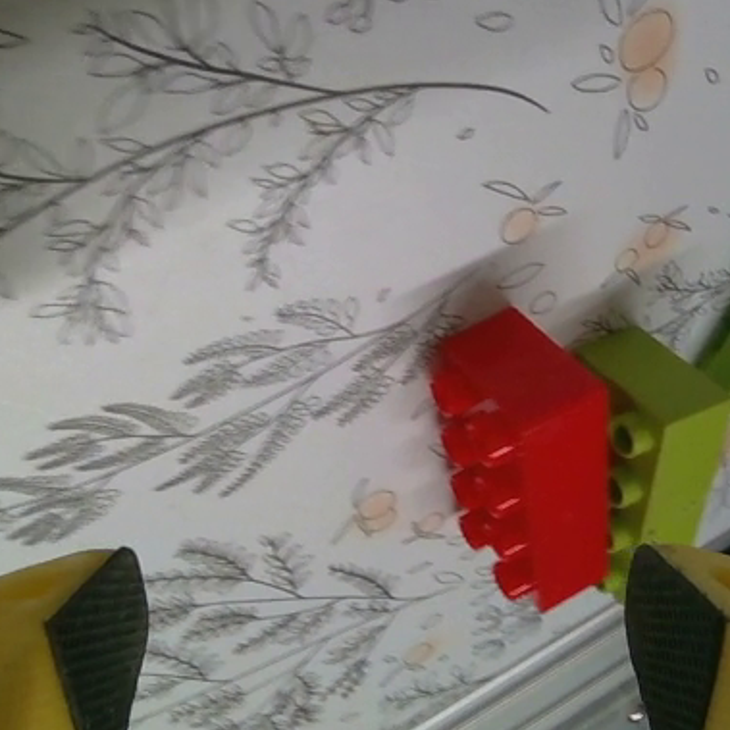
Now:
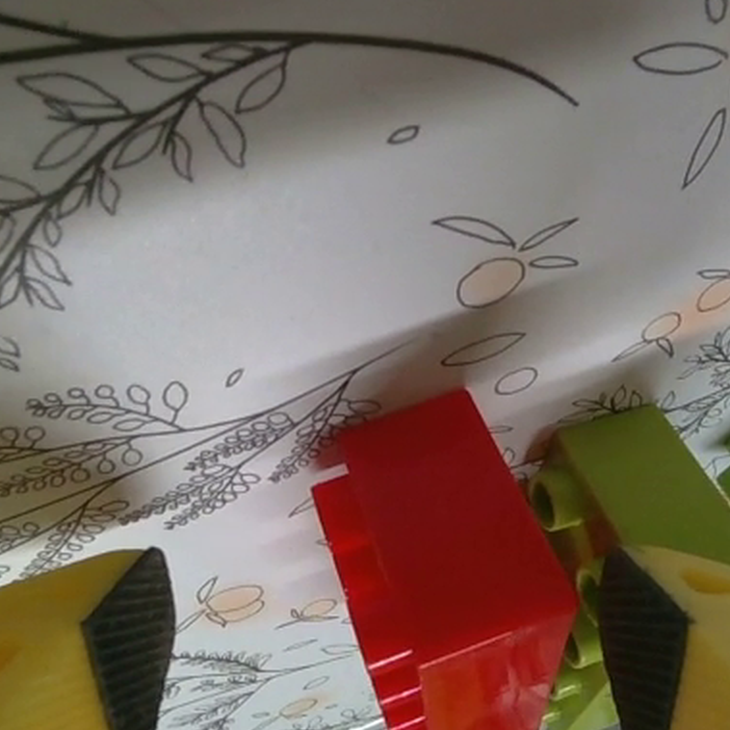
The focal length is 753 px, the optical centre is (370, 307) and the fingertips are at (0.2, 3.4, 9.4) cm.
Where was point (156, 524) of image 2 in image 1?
[333, 421]
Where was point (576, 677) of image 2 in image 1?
[622, 525]
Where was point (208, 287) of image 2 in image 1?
[373, 230]
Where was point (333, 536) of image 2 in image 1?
[453, 417]
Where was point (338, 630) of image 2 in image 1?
[445, 553]
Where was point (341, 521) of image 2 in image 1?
[460, 398]
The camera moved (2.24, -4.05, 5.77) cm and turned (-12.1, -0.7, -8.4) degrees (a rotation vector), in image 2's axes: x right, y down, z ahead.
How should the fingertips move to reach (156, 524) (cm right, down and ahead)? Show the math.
Match in image 1: (333, 421)
Lens distortion: small
With the camera's turn undone = (333, 421) rotated by (12.1, 0.7, 8.4) degrees = (338, 256)
Parallax in y = 256 - 524 = -268 px
Pixels from centre = 256 - 307 = -51 px
Depth = (focal length * move down - pixels from centre * move ahead) / parallax = (753 * (-4.05) - (-51) * 5.77) / (-268) = (-3049.65 - (-294.27)) / (-268) = -2755.38 / (-268) = 10.3 cm
Right of the camera = (x - centre x) * depth / focal length = (156 - 370) * 10.3 / 753 = -2.9 cm
Down from the camera = (y - centre y) * depth / focal length = (524 - 307) * 10.3 / 753 = 3.0 cm
Offset = (right, down, depth) - fingertips = (-2.9, 3.0, 10.3) - (0.2, 3.4, 9.4) = (-3.1, -0.4, 0.9) cm
Would closing now pinch that exact spot? maybe
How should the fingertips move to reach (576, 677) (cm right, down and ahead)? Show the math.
Match in image 1: (622, 525)
Lens distortion: small
With the camera's turn undone = (622, 525) rotated by (12.1, 0.7, 8.4) degrees = (600, 395)
Parallax in y = 395 - 677 = -282 px
Pixels from centre = 395 - 307 = 88 px
Depth = (focal length * move down - pixels from centre * move ahead) / parallax = (753 * (-4.05) - 88 * 5.77) / (-282) = (-3049.65 - 507.76) / (-282) = -3557.41 / (-282) = 12.6 cm
Right of the camera = (x - centre x) * depth / focal length = (576 - 370) * 12.6 / 753 = 3.4 cm
Down from the camera = (y - centre y) * depth / focal length = (677 - 307) * 12.6 / 753 = 6.2 cm
Offset = (right, down, depth) - fingertips = (3.4, 6.2, 12.6) - (0.2, 3.4, 9.4) = (3.2, 2.8, 3.2) cm
Would closing now pinch that exact spot? no
